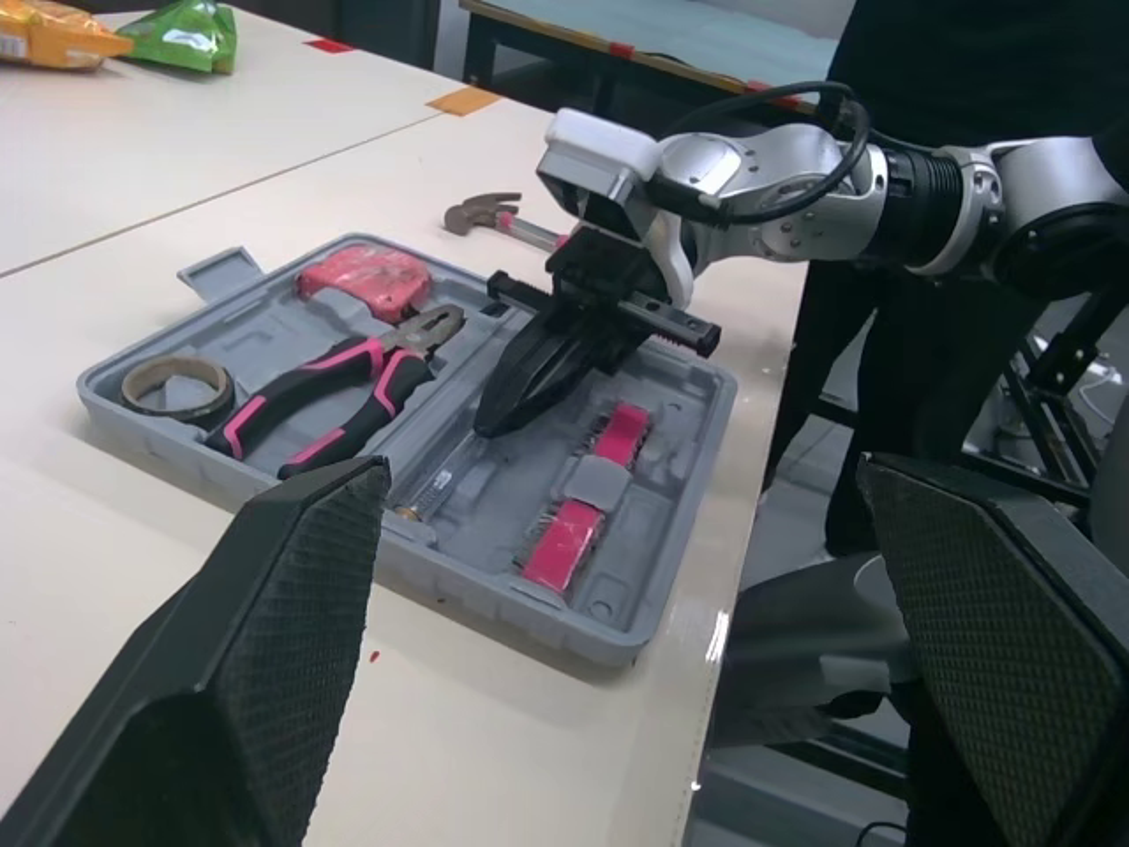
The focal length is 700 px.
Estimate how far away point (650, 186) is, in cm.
28.6
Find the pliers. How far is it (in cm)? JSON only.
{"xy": [394, 360], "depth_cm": 31.8}
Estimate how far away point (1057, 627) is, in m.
0.063
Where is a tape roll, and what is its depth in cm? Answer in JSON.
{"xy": [150, 374], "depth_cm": 28.5}
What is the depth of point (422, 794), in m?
0.195
